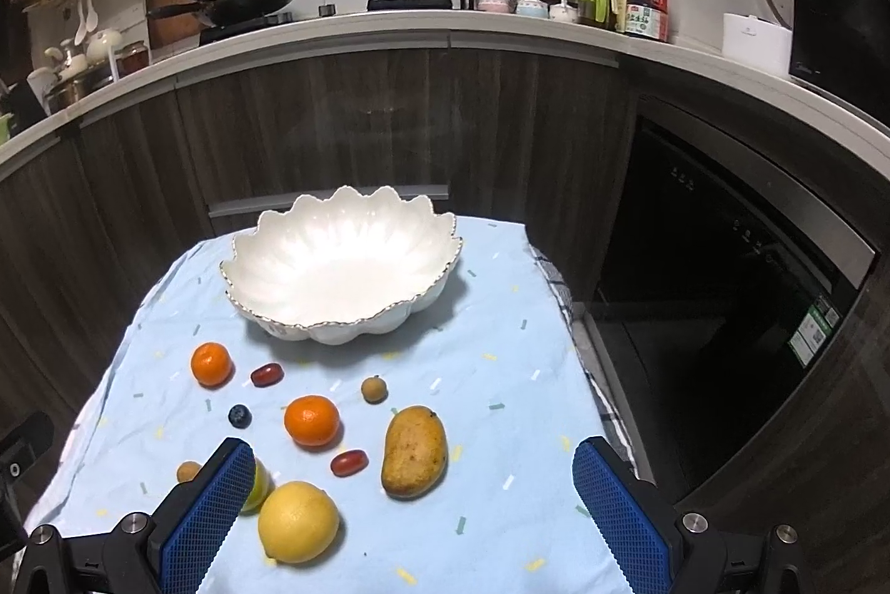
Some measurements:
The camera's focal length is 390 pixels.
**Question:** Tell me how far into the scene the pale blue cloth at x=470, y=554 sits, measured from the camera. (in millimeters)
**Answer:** roughly 242 millimeters

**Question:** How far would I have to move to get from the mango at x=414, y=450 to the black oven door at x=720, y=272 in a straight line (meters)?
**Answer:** roughly 0.537 meters

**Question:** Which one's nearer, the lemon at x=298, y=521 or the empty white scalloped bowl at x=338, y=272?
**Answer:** the lemon

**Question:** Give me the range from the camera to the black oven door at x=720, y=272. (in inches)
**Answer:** roughly 17.8 inches

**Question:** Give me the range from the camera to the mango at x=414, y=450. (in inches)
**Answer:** roughly 11.0 inches

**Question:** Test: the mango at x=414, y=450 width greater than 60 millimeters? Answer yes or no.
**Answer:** no

